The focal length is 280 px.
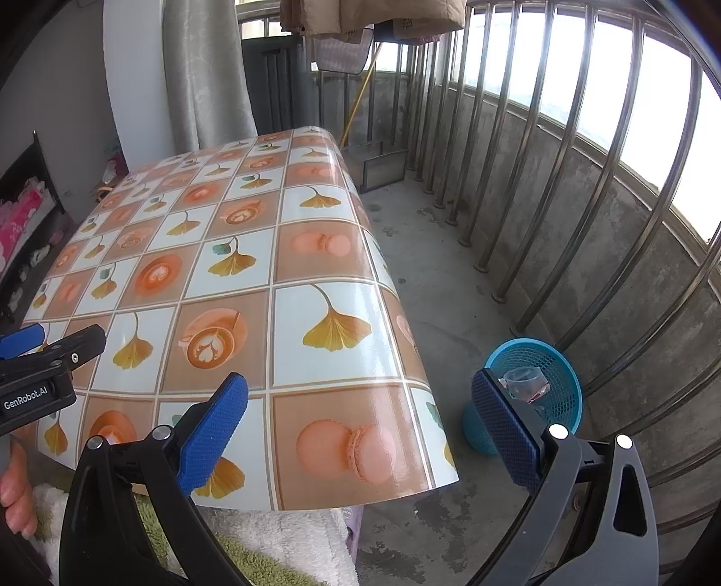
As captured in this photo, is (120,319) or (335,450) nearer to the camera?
(335,450)

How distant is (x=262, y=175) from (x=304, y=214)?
0.175 meters

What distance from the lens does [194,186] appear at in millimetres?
417

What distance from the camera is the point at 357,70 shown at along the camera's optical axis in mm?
1067

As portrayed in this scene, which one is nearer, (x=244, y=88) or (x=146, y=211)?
(x=146, y=211)

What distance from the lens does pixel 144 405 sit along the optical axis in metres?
0.162

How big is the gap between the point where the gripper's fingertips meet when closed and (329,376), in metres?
0.063

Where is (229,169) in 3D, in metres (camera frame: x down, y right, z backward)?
(-0.250, -0.250, -0.459)

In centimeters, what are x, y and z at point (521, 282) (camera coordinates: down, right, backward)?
(-5.5, 61.6, -91.8)

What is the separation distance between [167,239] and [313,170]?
0.833ft

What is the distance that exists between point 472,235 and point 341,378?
1074 millimetres

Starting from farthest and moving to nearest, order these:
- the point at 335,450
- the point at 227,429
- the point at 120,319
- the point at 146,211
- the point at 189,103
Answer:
the point at 189,103
the point at 146,211
the point at 120,319
the point at 335,450
the point at 227,429

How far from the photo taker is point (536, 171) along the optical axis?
734 millimetres

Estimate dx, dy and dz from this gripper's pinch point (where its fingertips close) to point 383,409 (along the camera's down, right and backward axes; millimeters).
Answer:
(38, 16, -43)

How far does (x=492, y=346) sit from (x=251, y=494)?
78.9 cm

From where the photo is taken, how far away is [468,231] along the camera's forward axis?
103.4cm

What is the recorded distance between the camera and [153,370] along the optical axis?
18.3cm

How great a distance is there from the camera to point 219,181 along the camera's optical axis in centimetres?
42.2

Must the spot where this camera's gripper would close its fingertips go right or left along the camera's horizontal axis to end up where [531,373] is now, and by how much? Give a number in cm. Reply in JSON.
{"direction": "right", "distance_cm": 39.6}

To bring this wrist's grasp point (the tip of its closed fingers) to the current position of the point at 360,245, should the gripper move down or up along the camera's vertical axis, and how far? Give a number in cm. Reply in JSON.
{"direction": "up", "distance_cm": 9.3}

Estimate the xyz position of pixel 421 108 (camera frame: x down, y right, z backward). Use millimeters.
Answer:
(-1044, 352, -1247)

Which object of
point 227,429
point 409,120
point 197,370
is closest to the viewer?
point 227,429

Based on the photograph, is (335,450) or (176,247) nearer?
(335,450)

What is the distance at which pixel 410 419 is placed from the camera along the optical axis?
171mm

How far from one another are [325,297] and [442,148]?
4.070 ft

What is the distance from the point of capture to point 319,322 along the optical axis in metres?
0.216

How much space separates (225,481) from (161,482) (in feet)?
0.395
